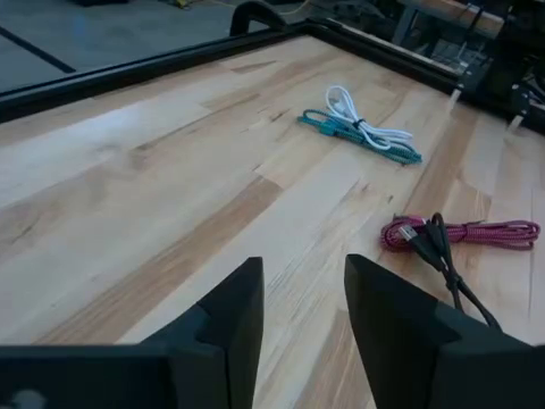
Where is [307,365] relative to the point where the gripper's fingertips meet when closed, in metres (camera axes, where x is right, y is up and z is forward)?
(0.011, -0.074, 0.106)

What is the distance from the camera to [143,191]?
0.29 m

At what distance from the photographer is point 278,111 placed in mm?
454

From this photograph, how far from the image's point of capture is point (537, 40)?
0.55 meters

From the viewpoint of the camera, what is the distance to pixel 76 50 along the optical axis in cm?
230.9

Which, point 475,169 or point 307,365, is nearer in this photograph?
point 307,365

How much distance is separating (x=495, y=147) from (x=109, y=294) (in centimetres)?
54.2

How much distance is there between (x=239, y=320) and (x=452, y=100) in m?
0.69

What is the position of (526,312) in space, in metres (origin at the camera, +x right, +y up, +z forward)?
(0.202, -0.087, 0.291)

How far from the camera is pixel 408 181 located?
402 millimetres

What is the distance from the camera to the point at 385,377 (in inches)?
3.07

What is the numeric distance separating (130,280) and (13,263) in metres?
0.07

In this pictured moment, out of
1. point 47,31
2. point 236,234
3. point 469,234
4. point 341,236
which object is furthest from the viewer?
point 47,31

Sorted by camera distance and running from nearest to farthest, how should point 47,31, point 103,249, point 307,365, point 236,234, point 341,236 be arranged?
point 307,365 → point 103,249 → point 236,234 → point 341,236 → point 47,31

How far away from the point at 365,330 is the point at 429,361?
0.03 m

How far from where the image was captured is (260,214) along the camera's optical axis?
0.31 metres

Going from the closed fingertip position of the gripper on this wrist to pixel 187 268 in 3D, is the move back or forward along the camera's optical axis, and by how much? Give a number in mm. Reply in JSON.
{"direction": "forward", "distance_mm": 138}

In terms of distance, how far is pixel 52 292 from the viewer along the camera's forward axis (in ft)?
0.69

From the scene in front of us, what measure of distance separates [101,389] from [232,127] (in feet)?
1.24

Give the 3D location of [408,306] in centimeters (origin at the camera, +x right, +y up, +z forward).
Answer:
(2.7, -2.0, 7.2)

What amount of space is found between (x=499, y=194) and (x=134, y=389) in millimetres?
481

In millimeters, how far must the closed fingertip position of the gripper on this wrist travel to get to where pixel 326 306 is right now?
152

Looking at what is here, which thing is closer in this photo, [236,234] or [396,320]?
[396,320]

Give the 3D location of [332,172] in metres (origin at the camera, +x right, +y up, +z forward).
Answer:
(0.061, 0.033, 0.380)

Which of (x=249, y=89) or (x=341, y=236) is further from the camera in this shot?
(x=249, y=89)

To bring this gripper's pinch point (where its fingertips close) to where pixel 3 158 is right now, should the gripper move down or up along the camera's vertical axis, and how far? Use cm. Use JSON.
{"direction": "up", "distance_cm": 5.6}

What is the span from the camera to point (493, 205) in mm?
407
